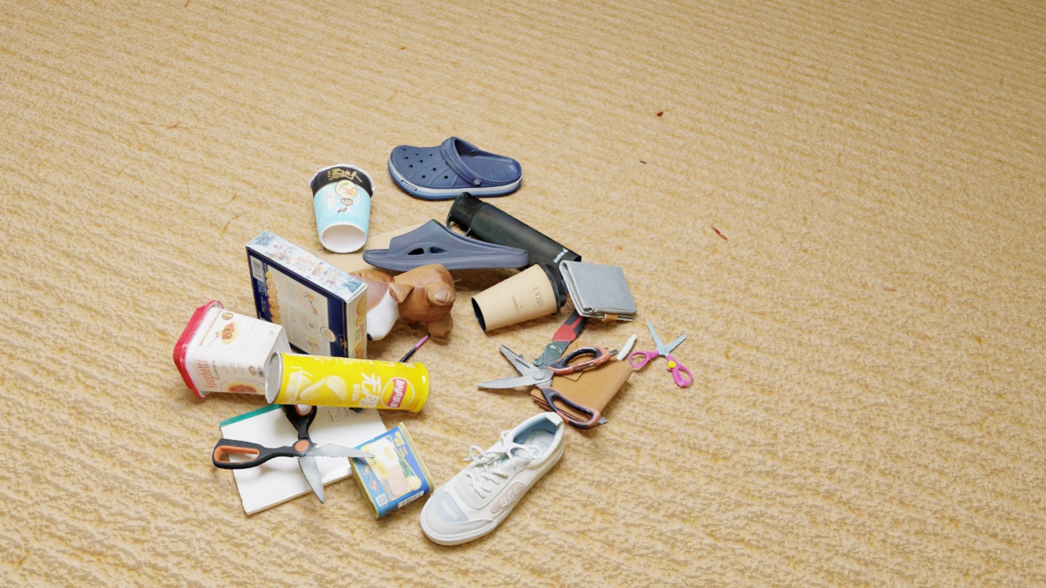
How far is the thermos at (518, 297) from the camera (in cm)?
120.9
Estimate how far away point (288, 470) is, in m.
0.986
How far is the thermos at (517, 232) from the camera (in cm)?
130.1
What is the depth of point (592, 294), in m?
1.219
